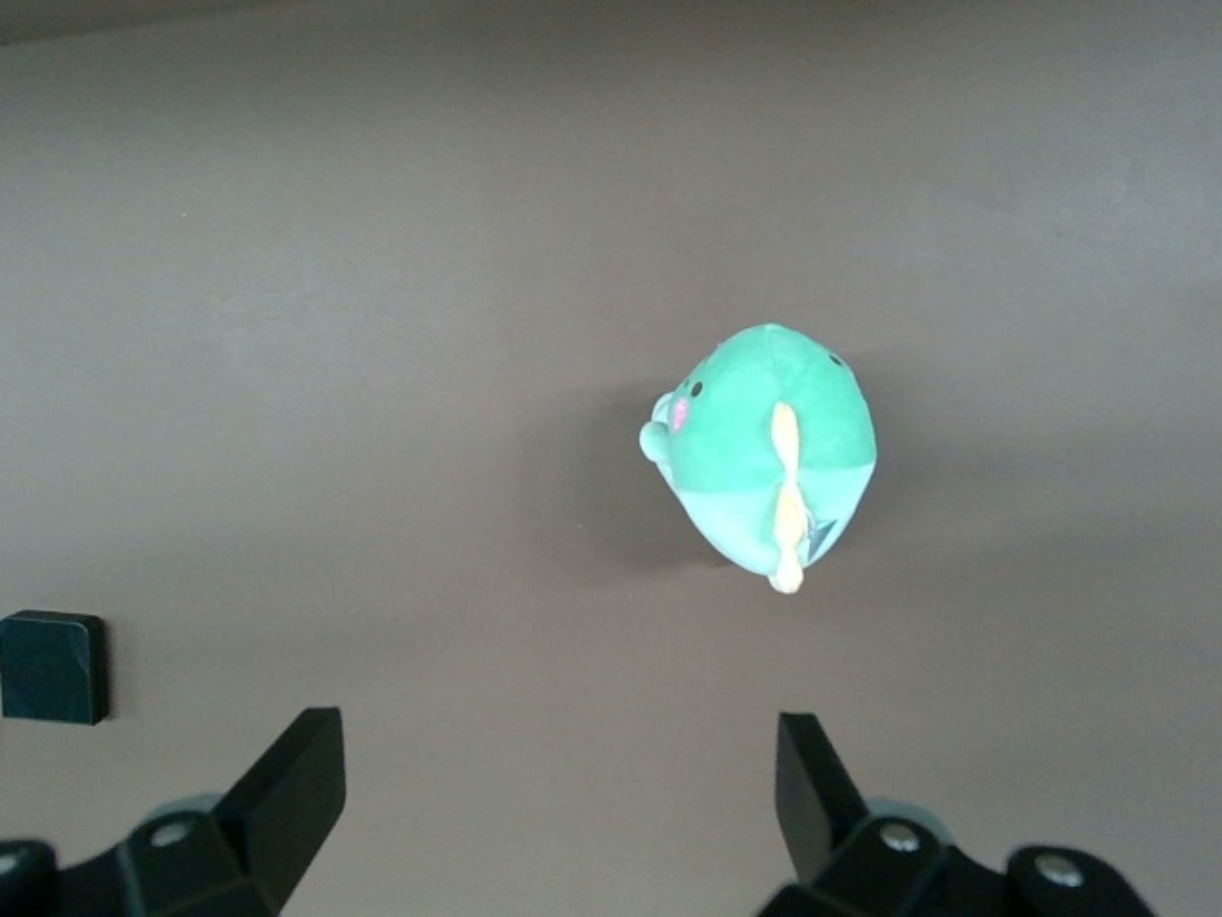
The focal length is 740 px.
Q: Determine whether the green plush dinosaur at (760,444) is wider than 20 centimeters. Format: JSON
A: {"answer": false}
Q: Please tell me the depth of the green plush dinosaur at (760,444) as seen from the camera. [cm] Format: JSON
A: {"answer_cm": 34.2}
